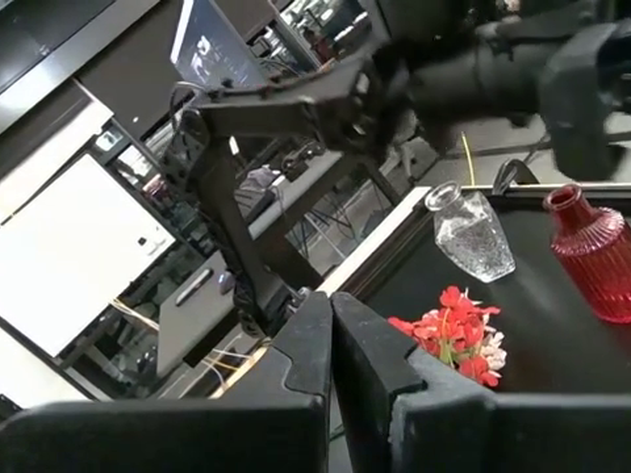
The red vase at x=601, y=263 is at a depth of 0.35 meters.
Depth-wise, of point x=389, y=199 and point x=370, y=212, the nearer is point x=389, y=199.
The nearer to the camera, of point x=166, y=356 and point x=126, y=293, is point x=166, y=356.
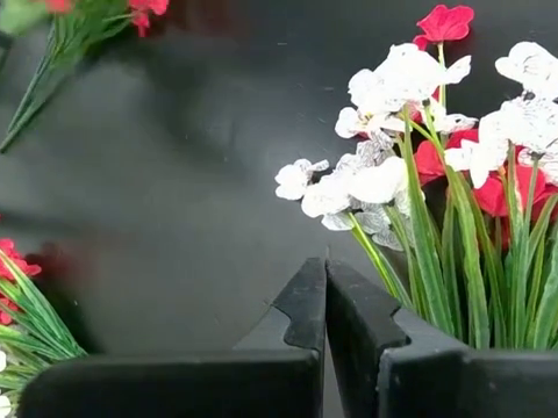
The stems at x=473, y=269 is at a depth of 0.15 meters.
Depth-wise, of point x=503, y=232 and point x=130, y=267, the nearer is point x=503, y=232.
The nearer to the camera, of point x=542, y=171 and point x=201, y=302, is point x=542, y=171.
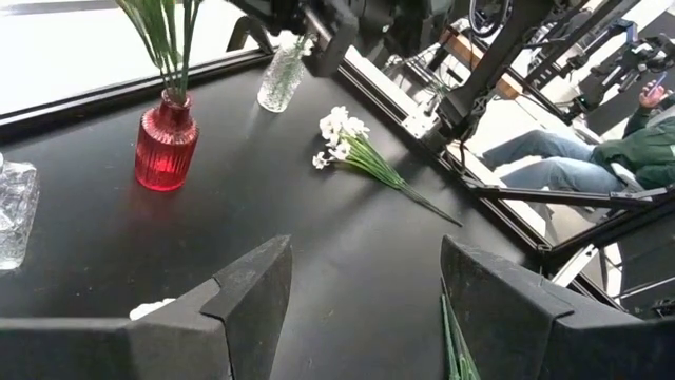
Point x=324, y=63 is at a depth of 0.28 meters.
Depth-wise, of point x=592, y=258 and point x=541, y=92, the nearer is point x=592, y=258.
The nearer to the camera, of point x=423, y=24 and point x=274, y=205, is point x=423, y=24.
